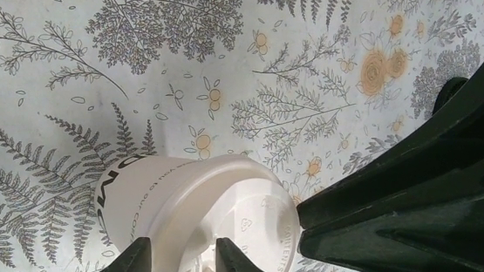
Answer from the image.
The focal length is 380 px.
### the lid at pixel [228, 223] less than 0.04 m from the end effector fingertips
yes

